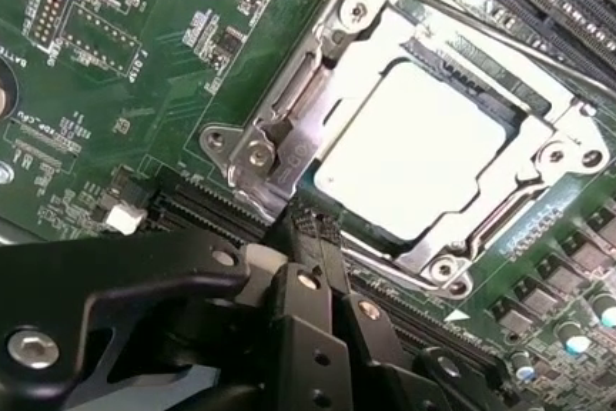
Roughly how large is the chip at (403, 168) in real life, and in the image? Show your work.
Real size ≈ 4.3 cm
Edges: (369, 221), (456, 90)
Apparent size = √((456 - 369)² + (221 - 90)²) = 157 px
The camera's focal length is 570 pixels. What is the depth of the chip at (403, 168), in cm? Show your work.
Depth = focal length × real size / apparent size = 570 × 4.3 / 157 = 15.6 cm
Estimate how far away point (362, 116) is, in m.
0.152
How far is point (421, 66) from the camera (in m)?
0.146
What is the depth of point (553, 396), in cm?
21.6
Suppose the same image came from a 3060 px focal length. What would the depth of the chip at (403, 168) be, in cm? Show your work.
Depth = focal length × real size / apparent size = 3060 × 4.3 / 157 = 83.8 cm
